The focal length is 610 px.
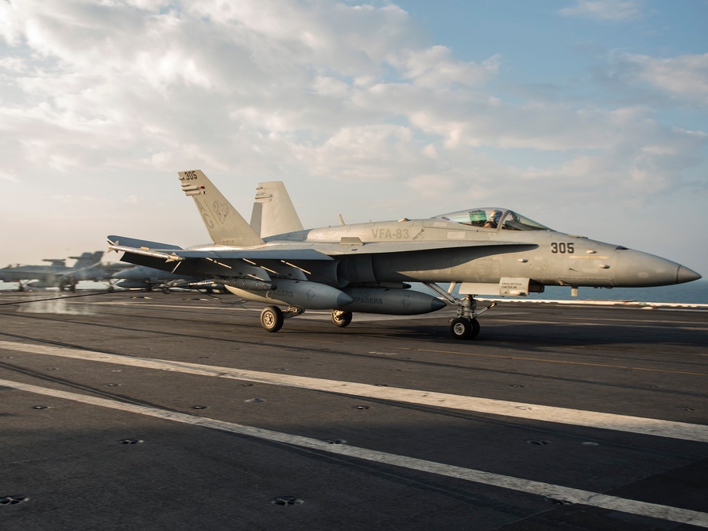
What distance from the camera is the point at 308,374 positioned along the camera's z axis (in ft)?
32.5

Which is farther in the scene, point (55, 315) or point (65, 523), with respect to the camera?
point (55, 315)

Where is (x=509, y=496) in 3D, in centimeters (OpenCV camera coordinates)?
(114, 168, 440)

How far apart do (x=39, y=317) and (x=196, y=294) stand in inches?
890

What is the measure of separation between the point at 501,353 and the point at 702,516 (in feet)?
28.9

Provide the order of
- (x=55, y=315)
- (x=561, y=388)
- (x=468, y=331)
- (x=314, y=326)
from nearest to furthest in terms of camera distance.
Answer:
(x=561, y=388)
(x=468, y=331)
(x=314, y=326)
(x=55, y=315)

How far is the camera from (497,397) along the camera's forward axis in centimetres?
811

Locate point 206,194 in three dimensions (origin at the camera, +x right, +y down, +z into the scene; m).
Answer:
(-4.86, -2.34, 20.01)

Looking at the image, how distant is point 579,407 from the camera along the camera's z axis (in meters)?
7.50

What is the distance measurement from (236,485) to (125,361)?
7413mm

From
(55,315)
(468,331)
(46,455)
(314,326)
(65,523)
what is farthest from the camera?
(55,315)

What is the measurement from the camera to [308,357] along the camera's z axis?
39.7 feet

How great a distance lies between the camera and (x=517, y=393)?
8385mm

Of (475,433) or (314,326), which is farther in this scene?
(314,326)

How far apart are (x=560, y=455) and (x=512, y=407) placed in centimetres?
202

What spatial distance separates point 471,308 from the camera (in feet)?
51.7

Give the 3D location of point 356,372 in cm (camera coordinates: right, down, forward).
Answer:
(4, 180, 1016)

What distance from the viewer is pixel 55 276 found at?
49.8m

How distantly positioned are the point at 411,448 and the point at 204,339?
35.2 feet

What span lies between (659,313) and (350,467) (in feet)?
86.5

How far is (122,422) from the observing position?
6.62 meters

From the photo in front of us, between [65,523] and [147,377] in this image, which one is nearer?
[65,523]

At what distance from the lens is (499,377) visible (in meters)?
9.70
